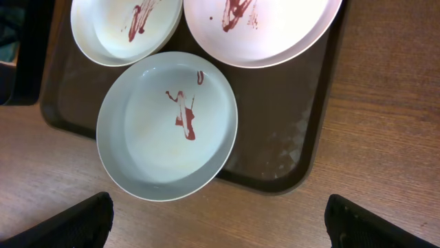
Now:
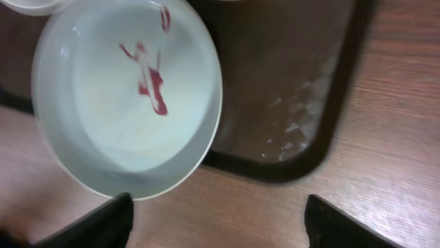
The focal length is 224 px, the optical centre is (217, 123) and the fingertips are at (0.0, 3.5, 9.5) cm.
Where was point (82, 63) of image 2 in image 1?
[135, 101]
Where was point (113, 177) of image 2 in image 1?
[145, 186]
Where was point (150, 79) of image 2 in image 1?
[185, 115]
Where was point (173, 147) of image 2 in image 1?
[196, 165]
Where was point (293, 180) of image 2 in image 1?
[284, 191]
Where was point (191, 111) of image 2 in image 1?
[213, 138]
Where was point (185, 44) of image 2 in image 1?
[212, 94]
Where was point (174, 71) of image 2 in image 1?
[203, 111]
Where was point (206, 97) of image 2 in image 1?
[225, 129]
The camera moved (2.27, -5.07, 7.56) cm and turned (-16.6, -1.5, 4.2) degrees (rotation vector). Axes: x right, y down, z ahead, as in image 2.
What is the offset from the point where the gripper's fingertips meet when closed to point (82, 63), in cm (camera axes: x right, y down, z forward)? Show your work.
Match in image 1: (135, 101)
Lens distortion: small
Without the rotation = (135, 101) rotated by (16.6, 1.5, -4.2) degrees = (132, 39)
Shift in x = 132 − 82 = 50 px
Pixels from centre = 132 − 217 = -85 px
Depth = (focal length × move right − pixels from centre × move ahead) / shift = (224 × 2.27 − (-85) × 7.56) / 50 = (508.48 − (-642.6)) / 50 = 1151.08 / 50 = 23.0 cm
Right of the camera ≈ -14.1 cm
Down from the camera ≈ -6.2 cm
Offset = (right, down, depth) − fingertips = (-14.1, -6.2, 23.0) − (0.0, 3.5, 9.5) = (-14.1, -9.7, 13.5) cm
Is that point where the fingertips would close? no
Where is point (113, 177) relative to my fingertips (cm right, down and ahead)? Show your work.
Match in image 1: (145, 186)
Lens distortion: small
Without the rotation = (145, 186) rotated by (16.6, 1.5, -4.2) degrees = (156, 124)
Shift in y = 124 − 177 = -53 px
Pixels from centre = 124 − 123 = 1 px
Depth = (focal length × move down − pixels from centre × move ahead) / shift = (224 × (-5.07) − 1 × 7.56) / (-53) = (-1135.68 − 7.56) / (-53) = -1143.24 / (-53) = 21.6 cm
Right of the camera = (x − centre x) × depth / focal length = (113 − 217) × 21.6 / 224 = -10.0 cm
Down from the camera = (y − centre y) × depth / focal length = (177 − 123) × 21.6 / 224 = 5.2 cm
Offset = (right, down, depth) − fingertips = (-10.0, 5.2, 21.6) − (0.0, 3.5, 9.5) = (-10.0, 1.7, 12.1) cm
Is that point where the fingertips would close? no
